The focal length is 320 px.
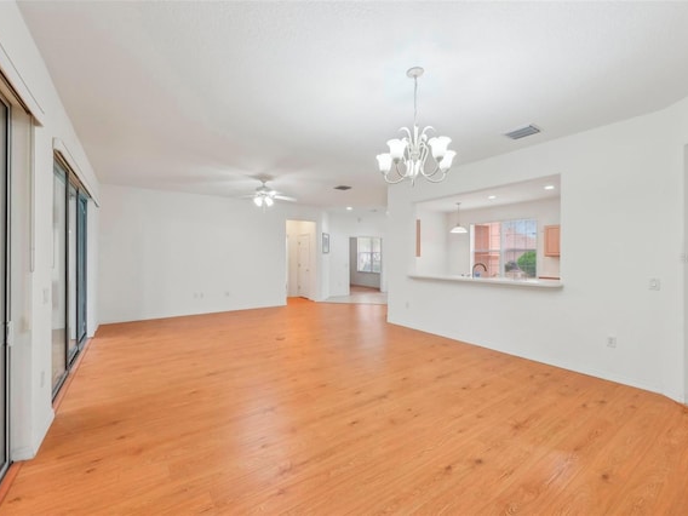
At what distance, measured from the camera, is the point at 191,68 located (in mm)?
2300

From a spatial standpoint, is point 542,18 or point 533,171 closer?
point 542,18

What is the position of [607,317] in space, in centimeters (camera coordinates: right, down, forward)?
(285, 65, 350)

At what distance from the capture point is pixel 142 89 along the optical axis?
2.58m

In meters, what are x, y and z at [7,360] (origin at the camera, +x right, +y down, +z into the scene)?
(-2.05, 0.63, 1.87)

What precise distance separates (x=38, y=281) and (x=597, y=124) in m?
5.18

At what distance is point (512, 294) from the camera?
14.3 feet

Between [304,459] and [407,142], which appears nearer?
[304,459]

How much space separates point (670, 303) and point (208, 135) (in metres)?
5.01

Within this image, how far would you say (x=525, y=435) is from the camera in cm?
236

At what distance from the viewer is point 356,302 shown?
29.0 feet

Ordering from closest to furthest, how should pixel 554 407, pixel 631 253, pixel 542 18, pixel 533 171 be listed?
pixel 542 18 < pixel 554 407 < pixel 631 253 < pixel 533 171

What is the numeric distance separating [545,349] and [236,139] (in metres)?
4.55

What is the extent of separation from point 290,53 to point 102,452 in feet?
9.79

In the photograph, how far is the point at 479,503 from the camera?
5.62 feet

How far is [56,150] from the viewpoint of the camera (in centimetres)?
246

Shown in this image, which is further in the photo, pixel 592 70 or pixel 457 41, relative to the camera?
pixel 592 70

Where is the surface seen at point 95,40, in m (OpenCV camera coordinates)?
(-1.61, -1.41, 1.99)

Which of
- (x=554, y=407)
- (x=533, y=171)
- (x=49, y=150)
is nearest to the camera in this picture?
(x=49, y=150)

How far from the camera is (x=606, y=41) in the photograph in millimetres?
2087

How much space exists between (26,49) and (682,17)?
3.88 meters

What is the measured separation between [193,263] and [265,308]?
203 cm

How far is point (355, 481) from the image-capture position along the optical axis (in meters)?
1.85
